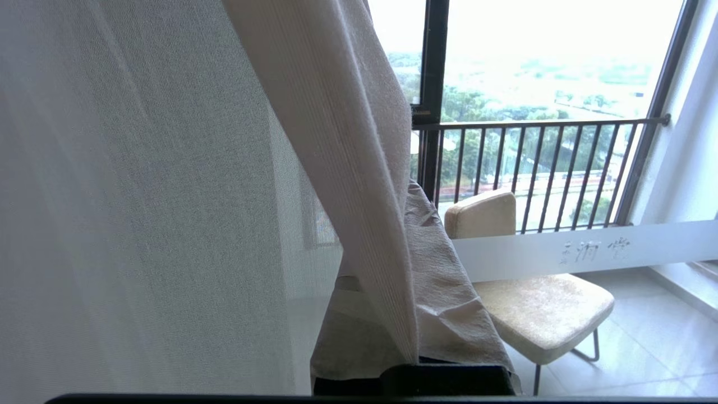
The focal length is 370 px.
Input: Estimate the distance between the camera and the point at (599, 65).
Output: The depth is 1.90 m.
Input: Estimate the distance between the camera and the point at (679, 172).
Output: The depth is 1.99 m.
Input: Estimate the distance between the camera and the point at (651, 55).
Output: The depth is 1.87 m.
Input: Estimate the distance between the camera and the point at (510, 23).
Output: The depth is 1.79 m.
